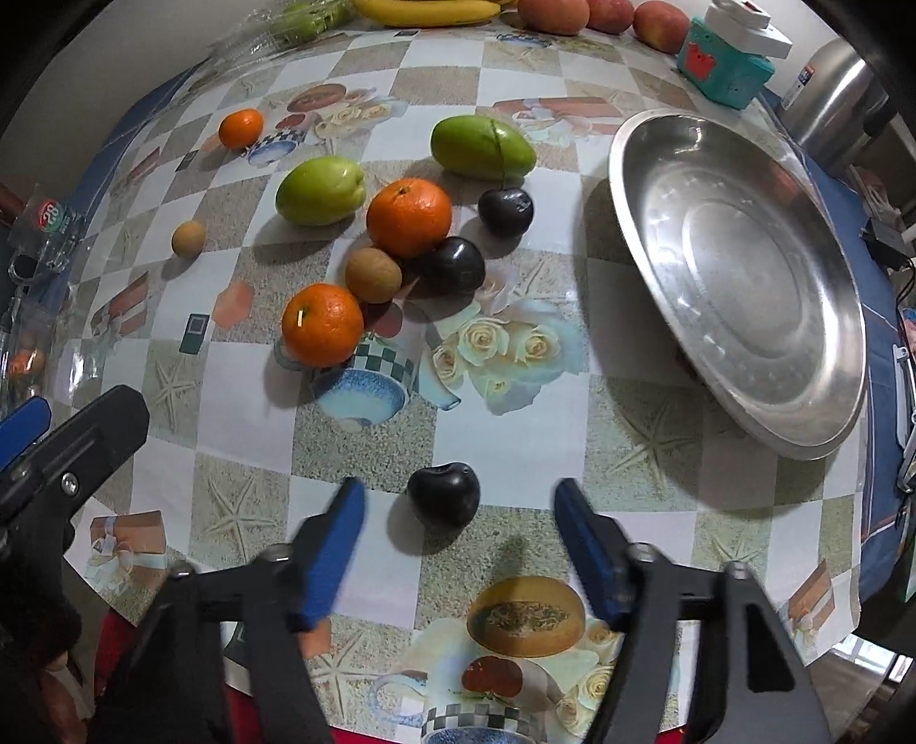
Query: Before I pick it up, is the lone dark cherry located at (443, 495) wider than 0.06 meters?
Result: no
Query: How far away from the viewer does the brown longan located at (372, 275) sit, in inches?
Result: 5.4 inches
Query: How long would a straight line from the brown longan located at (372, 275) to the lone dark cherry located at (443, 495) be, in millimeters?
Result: 93 millimeters
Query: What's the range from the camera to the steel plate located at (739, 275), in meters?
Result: 0.154 meters
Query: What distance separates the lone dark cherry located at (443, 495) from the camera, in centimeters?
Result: 12.3 centimeters
